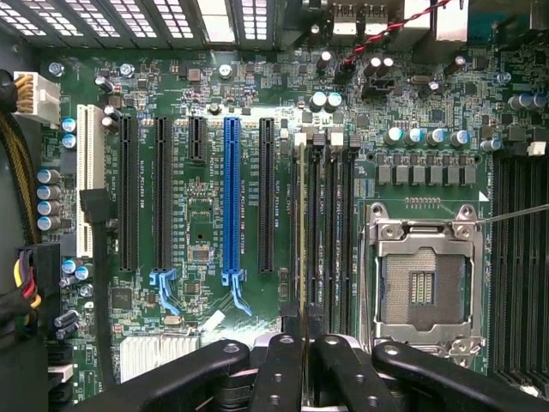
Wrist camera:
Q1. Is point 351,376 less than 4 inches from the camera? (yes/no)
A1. yes

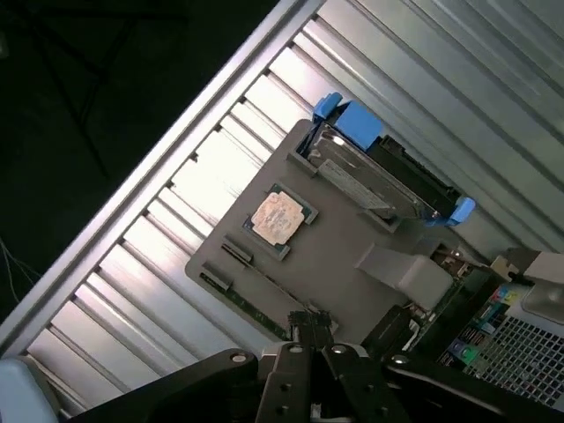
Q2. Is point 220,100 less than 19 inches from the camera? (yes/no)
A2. yes

